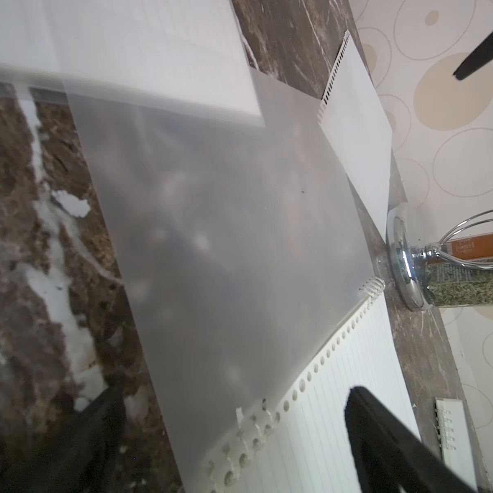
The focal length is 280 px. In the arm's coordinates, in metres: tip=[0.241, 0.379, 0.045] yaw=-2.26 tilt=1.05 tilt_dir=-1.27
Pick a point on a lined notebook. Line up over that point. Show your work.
Lined notebook: pixel (286, 450)
Where the gripper would land: (183, 392)
Gap right in the image ~ 0.069 m
Gap up in the image ~ -0.032 m
Image right, in the arm's axes = (cos(yaw), sin(yaw)) = (cos(-2.26), sin(-2.26)) = (-0.636, -0.772)
Image up, in the arm's axes = (-sin(yaw), cos(yaw)) = (0.772, -0.636)
Move = gap right * image right + gap up * image up = 0.069 * (-0.636, -0.772) + (-0.032) * (0.772, -0.636) = (-0.069, -0.033) m
New position = tip + move = (0.241, 0.379) + (-0.069, -0.033) = (0.172, 0.346) m
Distance to move = sqrt((-0.069)**2 + (-0.033)**2) = 0.076 m
Lined up already (within 0.02 m)? 0.076 >= 0.02, so no
